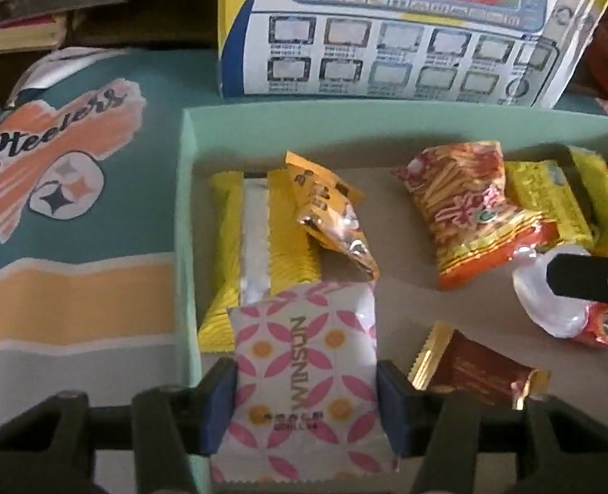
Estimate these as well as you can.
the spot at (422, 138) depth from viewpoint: 0.298 m.
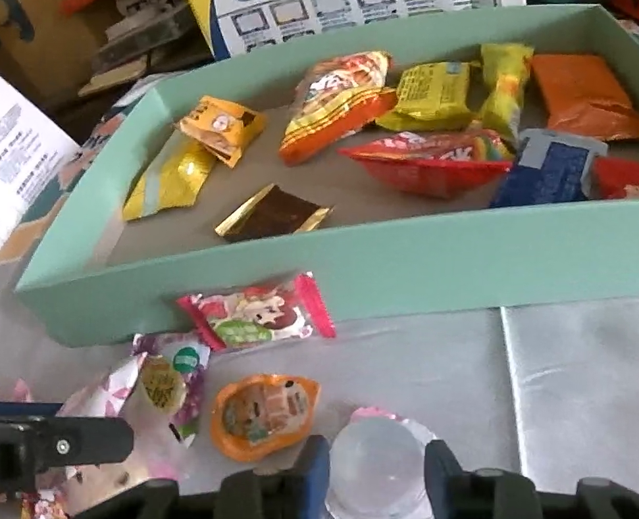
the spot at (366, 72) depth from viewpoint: 0.335 m.
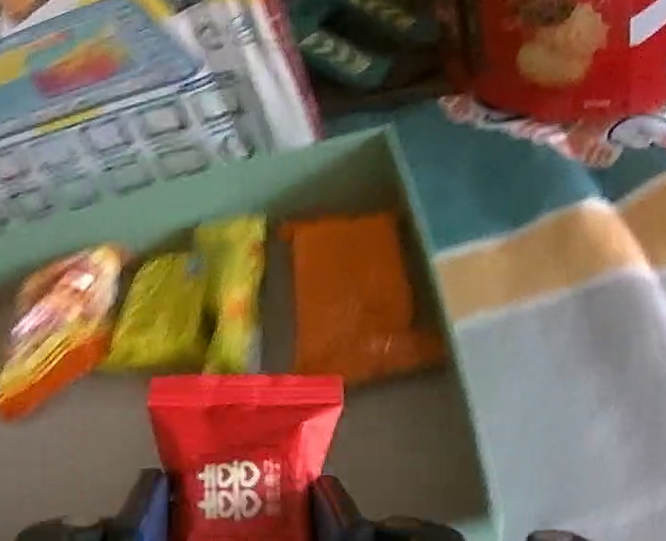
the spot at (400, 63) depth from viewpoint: 0.516 m.
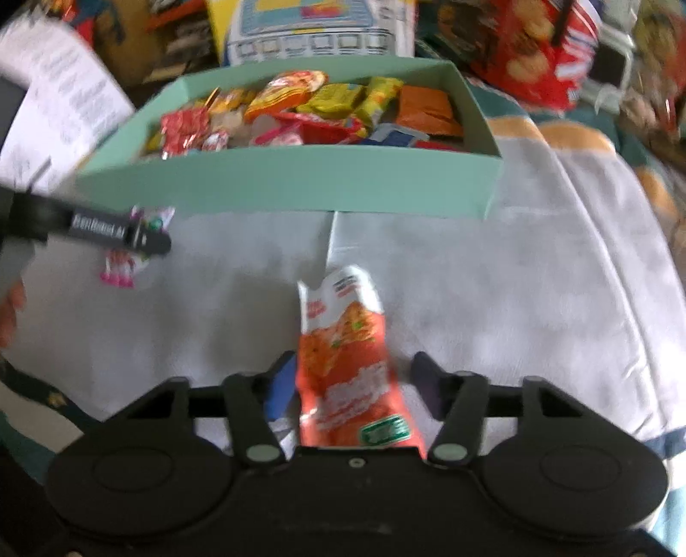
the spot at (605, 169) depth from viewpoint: 0.277 m.
